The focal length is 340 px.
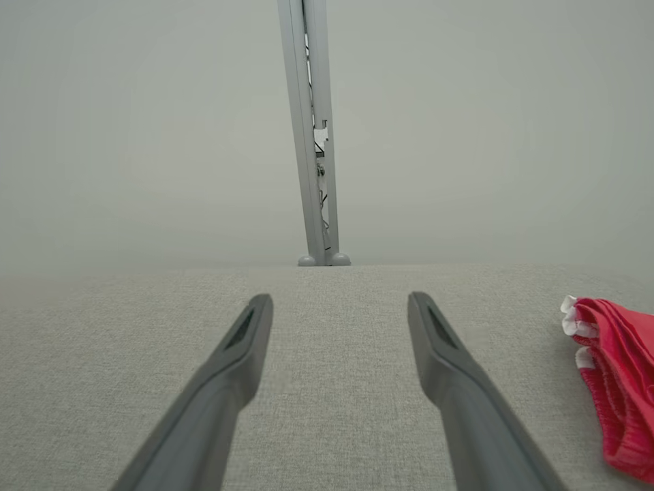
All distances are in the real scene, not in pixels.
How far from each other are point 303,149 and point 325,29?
0.616ft

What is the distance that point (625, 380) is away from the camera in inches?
6.63

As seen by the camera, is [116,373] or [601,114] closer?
[116,373]

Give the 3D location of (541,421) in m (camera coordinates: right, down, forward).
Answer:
(0.135, 0.110, 0.198)

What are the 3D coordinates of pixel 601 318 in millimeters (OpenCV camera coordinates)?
(172, 45, 199)

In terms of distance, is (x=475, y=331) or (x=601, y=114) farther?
(x=601, y=114)

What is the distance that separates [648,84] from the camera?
53.3 cm

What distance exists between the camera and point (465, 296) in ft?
1.100

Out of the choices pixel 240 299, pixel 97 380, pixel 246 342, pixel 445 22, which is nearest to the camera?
pixel 246 342

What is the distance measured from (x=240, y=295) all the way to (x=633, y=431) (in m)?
0.327

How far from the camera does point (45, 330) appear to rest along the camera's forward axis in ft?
1.055

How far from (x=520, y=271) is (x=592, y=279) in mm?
76

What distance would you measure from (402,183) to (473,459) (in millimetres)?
616

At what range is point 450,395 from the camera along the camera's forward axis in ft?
0.242

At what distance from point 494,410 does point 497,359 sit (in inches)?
8.41

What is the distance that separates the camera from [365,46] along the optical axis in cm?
56.2

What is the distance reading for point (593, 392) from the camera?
0.697 ft

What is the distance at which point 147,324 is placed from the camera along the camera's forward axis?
0.316m

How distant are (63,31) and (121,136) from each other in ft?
0.601

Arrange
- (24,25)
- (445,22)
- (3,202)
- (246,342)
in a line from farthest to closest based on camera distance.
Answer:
(3,202)
(24,25)
(445,22)
(246,342)

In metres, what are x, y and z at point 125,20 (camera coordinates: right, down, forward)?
(-0.331, -0.369, 0.575)

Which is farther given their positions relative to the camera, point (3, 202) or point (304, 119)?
point (3, 202)

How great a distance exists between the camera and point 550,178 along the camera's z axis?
0.609m
